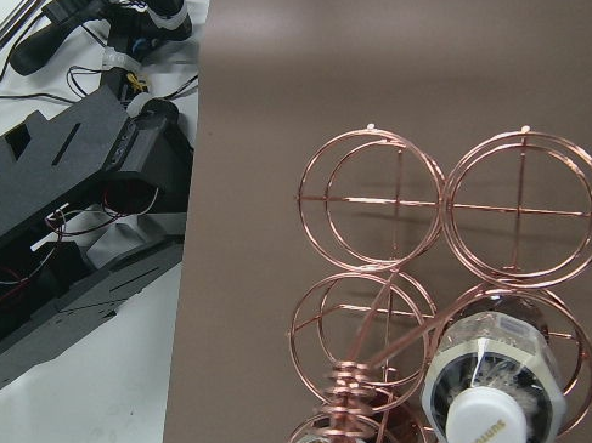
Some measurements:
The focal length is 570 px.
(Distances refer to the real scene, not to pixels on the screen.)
[request] Checking: how far is the spot at pixel (x=215, y=183) from the spot at pixel (x=340, y=62)?
[reply] roughly 151 mm
[request] camera to the spot at pixel (x=585, y=0) distance pls
[reply] roughly 437 mm
[request] Say the depth of the spot at pixel (x=450, y=266).
[reply] roughly 455 mm
[request] For the log: distance between the spot at pixel (x=291, y=66) and the spot at pixel (x=450, y=266)?
[reply] roughly 216 mm
[request] Give the 3D distance separating the spot at pixel (x=585, y=0) and the spot at pixel (x=454, y=18).
[reply] roughly 97 mm
[request] How far back from the lens is the spot at pixel (x=291, y=66)?
[reply] roughly 491 mm
